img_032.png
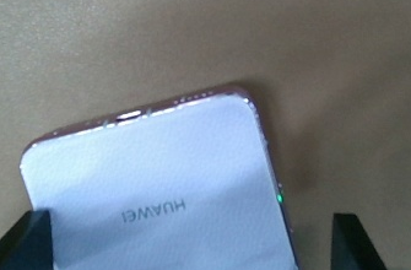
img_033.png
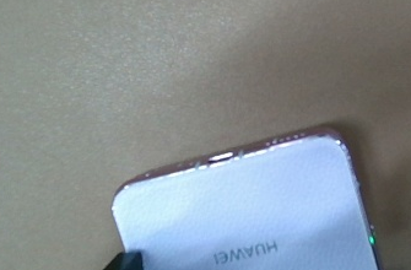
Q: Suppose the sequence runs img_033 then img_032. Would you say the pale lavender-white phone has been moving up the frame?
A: yes
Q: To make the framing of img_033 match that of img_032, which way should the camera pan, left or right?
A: right
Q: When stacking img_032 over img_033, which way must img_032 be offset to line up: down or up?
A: down
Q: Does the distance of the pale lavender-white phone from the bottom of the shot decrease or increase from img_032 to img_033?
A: decrease
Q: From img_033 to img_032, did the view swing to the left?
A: no
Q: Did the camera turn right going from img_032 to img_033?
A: no
